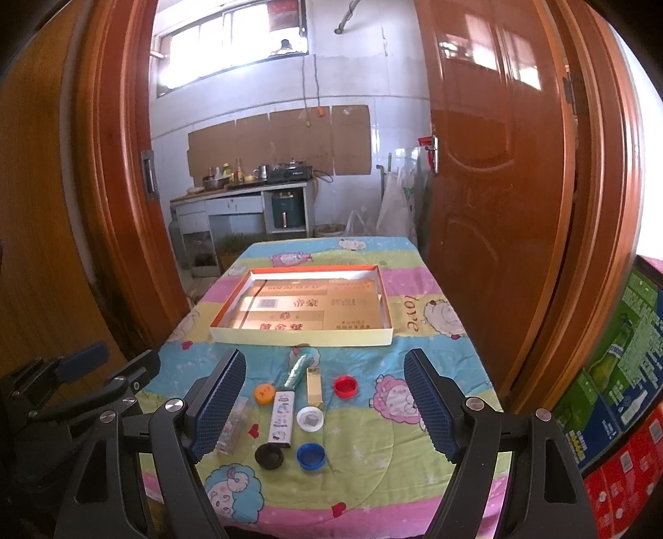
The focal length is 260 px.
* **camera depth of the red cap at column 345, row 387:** 12.3 in.
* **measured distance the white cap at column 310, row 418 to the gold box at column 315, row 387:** 1.7 in.
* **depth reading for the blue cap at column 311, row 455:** 8.9 in.
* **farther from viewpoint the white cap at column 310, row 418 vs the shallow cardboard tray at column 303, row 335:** The shallow cardboard tray.
